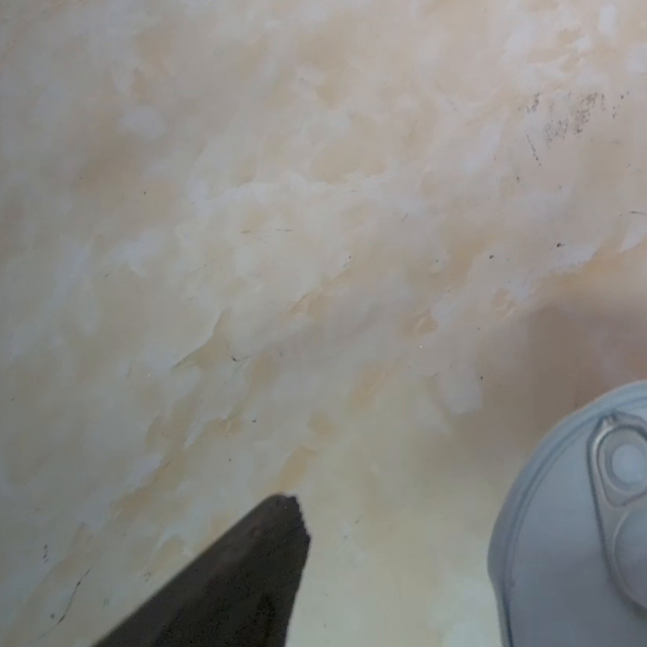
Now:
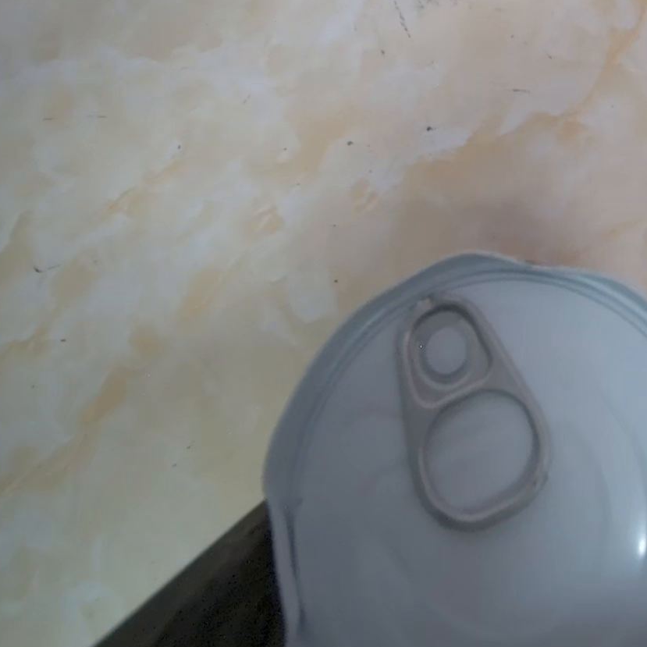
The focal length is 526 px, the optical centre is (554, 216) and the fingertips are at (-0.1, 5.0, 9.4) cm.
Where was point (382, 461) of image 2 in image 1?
[581, 553]
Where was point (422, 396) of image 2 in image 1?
[611, 501]
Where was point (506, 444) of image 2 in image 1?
out of view
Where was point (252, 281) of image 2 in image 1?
[410, 375]
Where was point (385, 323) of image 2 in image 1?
[576, 436]
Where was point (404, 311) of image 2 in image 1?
[591, 427]
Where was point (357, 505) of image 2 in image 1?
[567, 593]
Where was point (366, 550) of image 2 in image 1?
[576, 633]
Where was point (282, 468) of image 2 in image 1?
[499, 555]
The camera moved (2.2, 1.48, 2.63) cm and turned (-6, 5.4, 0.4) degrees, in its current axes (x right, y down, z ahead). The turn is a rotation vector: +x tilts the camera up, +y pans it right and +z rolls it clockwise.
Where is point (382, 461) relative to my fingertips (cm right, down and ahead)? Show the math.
In image 1: (581, 553)
Lens distortion: small
With the camera's turn undone = (581, 553) rotated by (6, -5.4, -0.4) degrees = (533, 480)
Disparity in x = 533 - 382 = 151 px
Pixels from centre = 533 - 554 = -21 px
Depth = (focal length * move right - pixels from centre * move ahead) / disparity = (526 * 2.2 - (-21) * 2.63) / 151 = (1157.2 - (-55.23)) / 151 = 1212.43 / 151 = 8.0 cm
Right of the camera: about -2.6 cm
Down from the camera: about 3.5 cm
From the fingertips = (right, down, depth) - fingertips = (-2.6, 3.5, 8.0) - (-0.1, 5.0, 9.4) = (-2.5, -1.5, -1.4) cm
Would closing now pinch that exact spot? no
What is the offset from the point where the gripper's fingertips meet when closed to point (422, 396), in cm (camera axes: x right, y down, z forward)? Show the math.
In image 1: (611, 501)
Lens distortion: small
With the camera's turn undone = (611, 501) rotated by (6, -5.4, -0.4) degrees = (561, 432)
Disparity in x = 561 - 422 = 139 px
Pixels from centre = 561 - 554 = 7 px
Depth = (focal length * move right - pixels from centre * move ahead) / disparity = (526 * 2.2 - 7 * 2.63) / 139 = (1157.2 - 18.41) / 139 = 1138.79 / 139 = 8.2 cm
Right of the camera: about -2.1 cm
Down from the camera: about 2.6 cm
From the fingertips = (right, down, depth) - fingertips = (-2.1, 2.6, 8.2) - (-0.1, 5.0, 9.4) = (-2.0, -2.4, -1.2) cm
Would closing now pinch that exact spot? no
